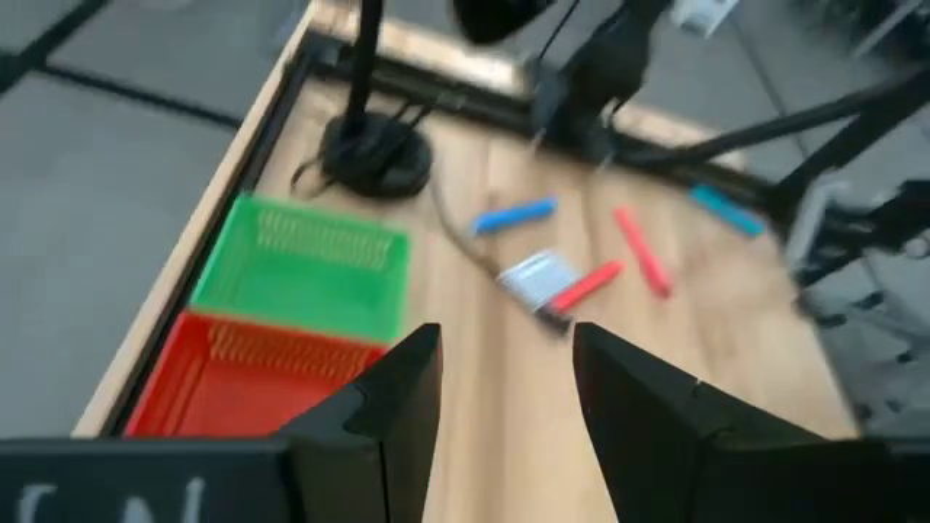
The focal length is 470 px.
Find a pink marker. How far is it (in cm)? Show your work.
Pixel: (657, 276)
Edge pixels: (615, 209), (668, 295)
Span in the image = sqrt((668 - 615)^2 + (295 - 209)^2) = 101 px
Actual span: about 13.6 cm
Distance = focal length * actual span / span in the image = 470 * 13.6 / 101 = 63.3 cm
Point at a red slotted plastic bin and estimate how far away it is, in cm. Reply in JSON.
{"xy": [243, 372], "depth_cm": 37.1}
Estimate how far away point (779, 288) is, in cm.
66.3
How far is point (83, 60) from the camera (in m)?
1.581
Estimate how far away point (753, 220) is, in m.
0.734
